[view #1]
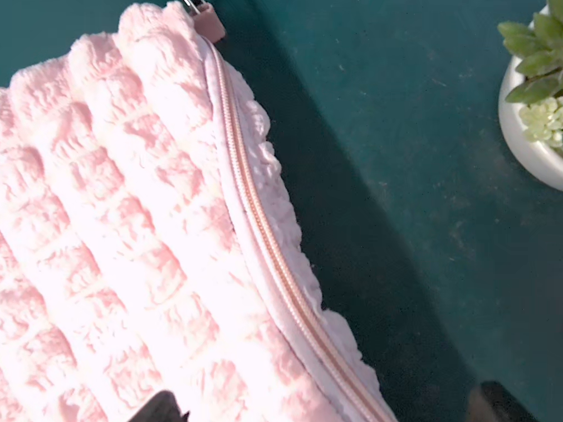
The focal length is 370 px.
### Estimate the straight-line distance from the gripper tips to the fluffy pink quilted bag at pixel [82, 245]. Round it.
11 cm

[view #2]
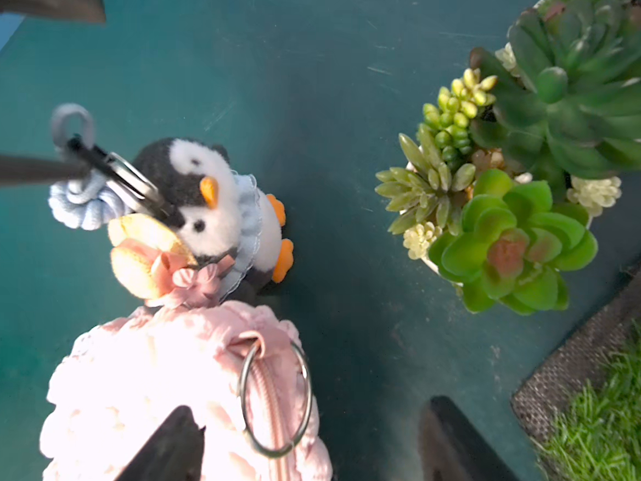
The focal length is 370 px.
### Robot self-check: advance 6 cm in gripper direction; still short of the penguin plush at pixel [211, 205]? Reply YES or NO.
YES

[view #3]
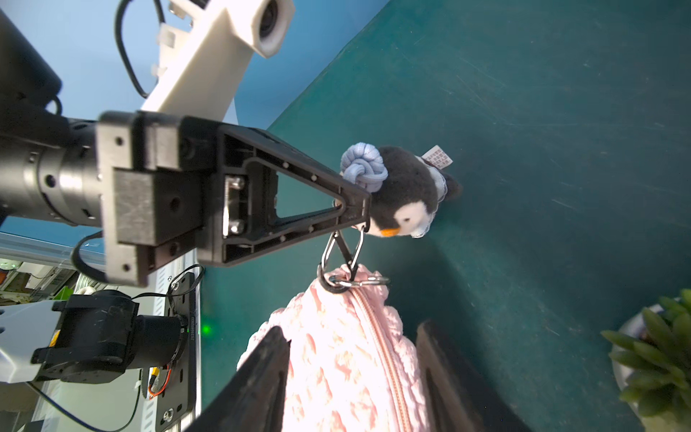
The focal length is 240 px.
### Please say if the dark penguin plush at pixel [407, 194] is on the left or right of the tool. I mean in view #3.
Right

